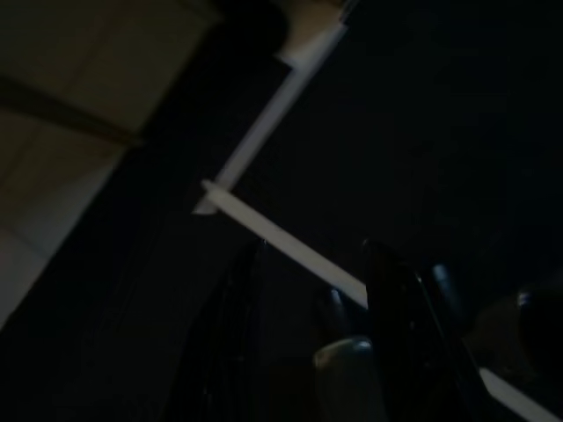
Query: Let me know whether the spot at pixel x=18, y=233 is farther from the camera than 18 inches.
Result: Yes.
Query: How far from the camera would you say the spot at pixel x=290, y=135 is? Report lengths in inches.
Result: About 26.3 inches.
Query: How far is the spot at pixel x=44, y=244 from me, looking through this camera? Report lengths in inches.
Result: About 27.9 inches.
